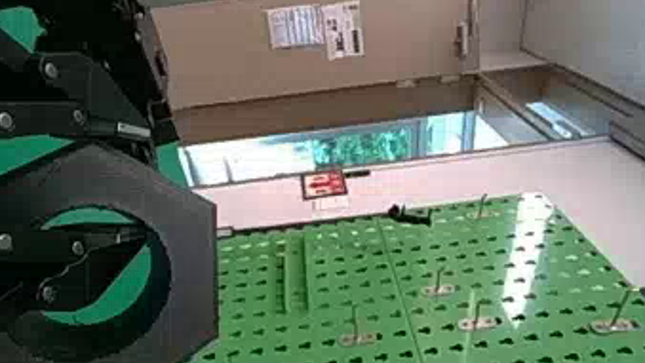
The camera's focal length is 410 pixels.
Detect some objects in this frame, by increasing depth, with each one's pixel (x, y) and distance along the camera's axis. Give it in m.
metal pegboard hook: [617, 324]; 0.802 m
metal pegboard hook: [476, 322]; 0.844 m
metal pegboard hook: [352, 339]; 0.846 m
metal pegboard hook: [440, 289]; 0.930 m
black plastic part: [398, 213]; 1.016 m
red sign: [318, 185]; 1.623 m

